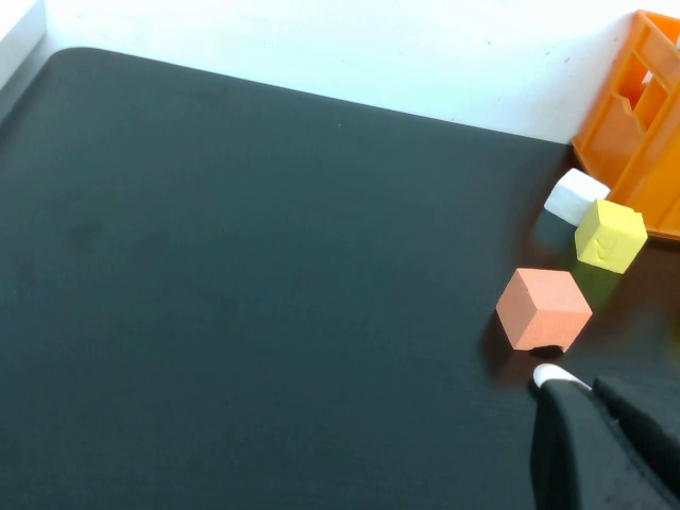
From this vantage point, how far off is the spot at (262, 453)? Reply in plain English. Maybe 306 mm.
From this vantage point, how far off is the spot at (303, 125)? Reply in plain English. Maybe 546 mm.
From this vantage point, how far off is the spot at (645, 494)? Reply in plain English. Maybe 76 mm.
